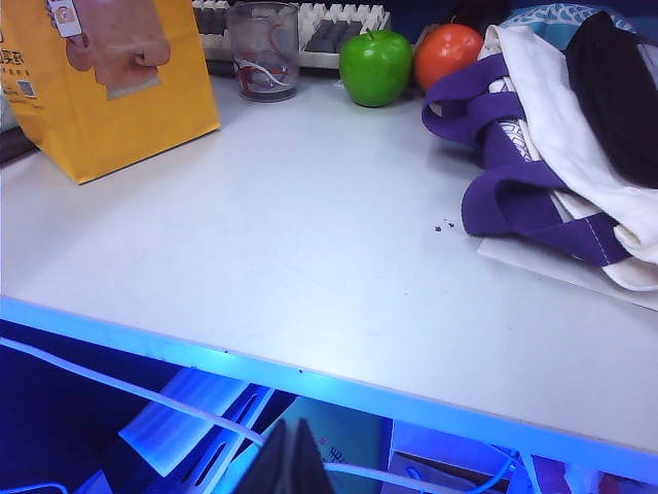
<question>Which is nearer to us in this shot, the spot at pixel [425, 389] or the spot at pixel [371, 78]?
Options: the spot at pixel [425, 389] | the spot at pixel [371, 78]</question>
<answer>the spot at pixel [425, 389]</answer>
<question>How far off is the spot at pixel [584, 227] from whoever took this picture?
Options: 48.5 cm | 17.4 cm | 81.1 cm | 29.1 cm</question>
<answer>29.1 cm</answer>
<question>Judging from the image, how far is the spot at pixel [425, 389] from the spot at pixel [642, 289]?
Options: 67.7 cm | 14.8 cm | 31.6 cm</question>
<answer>14.8 cm</answer>
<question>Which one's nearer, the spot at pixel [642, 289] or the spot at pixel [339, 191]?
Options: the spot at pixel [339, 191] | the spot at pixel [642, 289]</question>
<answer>the spot at pixel [642, 289]</answer>
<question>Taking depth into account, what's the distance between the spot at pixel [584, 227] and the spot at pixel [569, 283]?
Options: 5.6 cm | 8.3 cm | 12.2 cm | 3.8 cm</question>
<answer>3.8 cm</answer>
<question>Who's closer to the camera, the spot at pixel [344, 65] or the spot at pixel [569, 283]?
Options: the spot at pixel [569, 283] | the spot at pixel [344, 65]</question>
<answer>the spot at pixel [569, 283]</answer>
